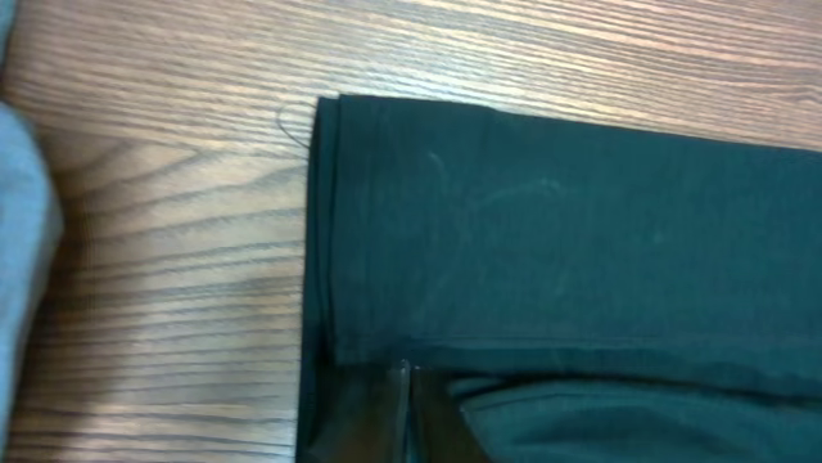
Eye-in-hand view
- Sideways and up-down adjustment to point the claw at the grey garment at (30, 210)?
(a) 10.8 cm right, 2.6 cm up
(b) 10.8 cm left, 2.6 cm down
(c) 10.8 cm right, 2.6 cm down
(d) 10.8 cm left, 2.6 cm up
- (d) 10.8 cm left, 2.6 cm up
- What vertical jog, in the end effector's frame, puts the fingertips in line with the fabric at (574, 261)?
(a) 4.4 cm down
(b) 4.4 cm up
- (a) 4.4 cm down
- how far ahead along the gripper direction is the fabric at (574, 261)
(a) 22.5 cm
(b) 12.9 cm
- (b) 12.9 cm
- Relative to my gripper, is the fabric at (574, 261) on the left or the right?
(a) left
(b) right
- (b) right
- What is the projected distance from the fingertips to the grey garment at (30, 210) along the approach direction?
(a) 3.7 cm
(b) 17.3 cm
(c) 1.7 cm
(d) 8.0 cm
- (a) 3.7 cm
